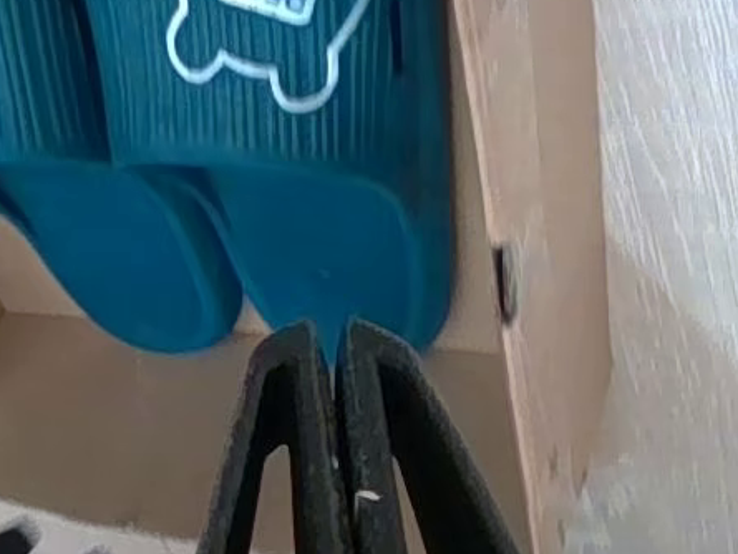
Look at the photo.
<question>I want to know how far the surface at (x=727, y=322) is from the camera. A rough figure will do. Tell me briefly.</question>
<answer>That's 44 centimetres.</answer>
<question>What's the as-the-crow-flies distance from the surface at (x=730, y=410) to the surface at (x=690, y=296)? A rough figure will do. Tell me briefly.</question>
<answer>My estimate is 6 centimetres.</answer>
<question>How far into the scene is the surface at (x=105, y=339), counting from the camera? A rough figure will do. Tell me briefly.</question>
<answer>Its depth is about 52 centimetres.</answer>
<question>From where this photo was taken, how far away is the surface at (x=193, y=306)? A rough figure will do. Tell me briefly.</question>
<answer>Somewhere near 46 centimetres.</answer>
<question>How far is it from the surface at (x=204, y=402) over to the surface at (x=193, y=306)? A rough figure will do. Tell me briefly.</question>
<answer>Somewhere around 5 centimetres.</answer>
